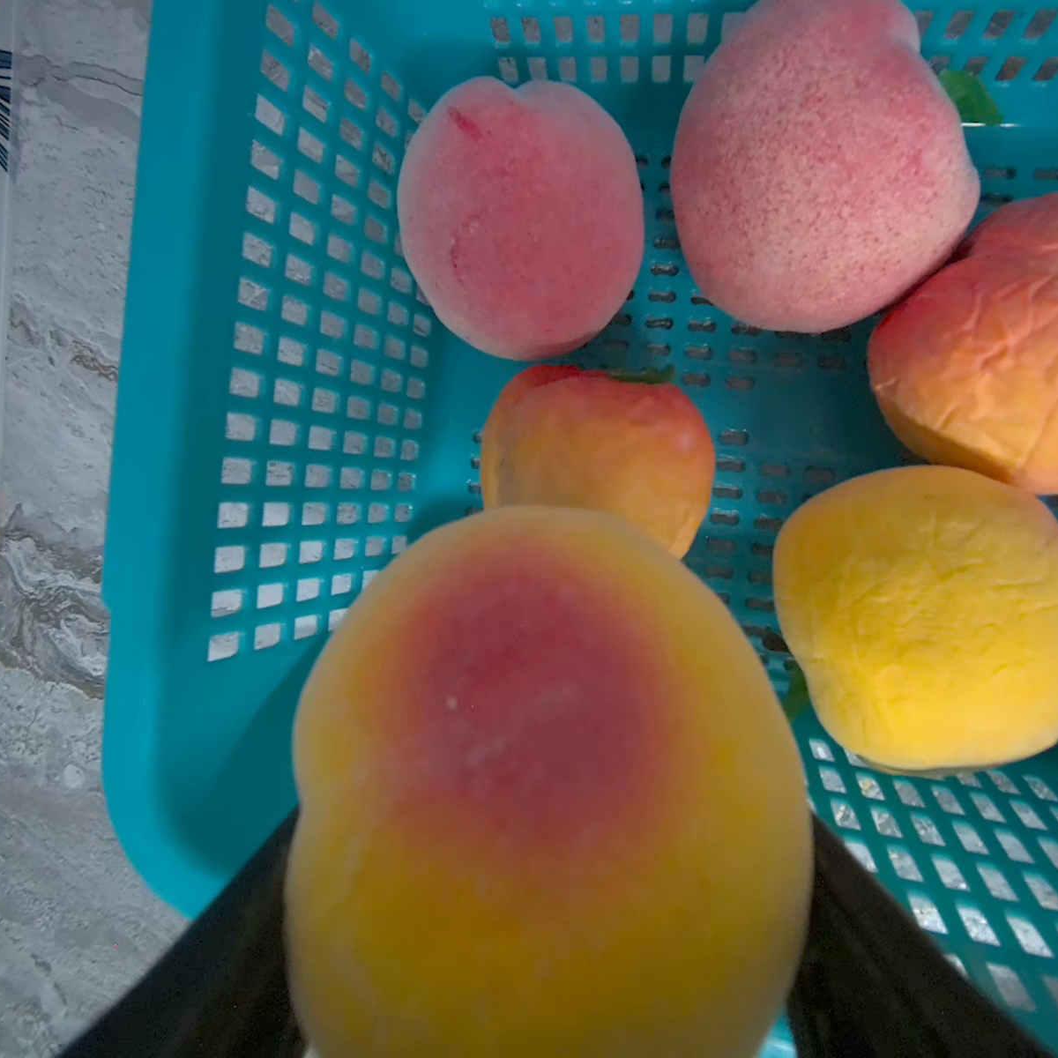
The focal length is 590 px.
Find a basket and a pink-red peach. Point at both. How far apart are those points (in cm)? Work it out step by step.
Basket: pixel (301, 398), depth ≈ 17.6 cm
Pink-red peach: pixel (519, 182), depth ≈ 15.4 cm
Difference across the image ≈ 8.2 cm
Depth difference = 17.6 - 15.4 = 2.2 cm
Total distance = √(difference across the image² + depth difference²) = √(8.2² + 2.2²) = 8.5 cm
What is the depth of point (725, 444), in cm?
21.0
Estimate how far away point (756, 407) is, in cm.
20.7
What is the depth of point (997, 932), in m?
0.147
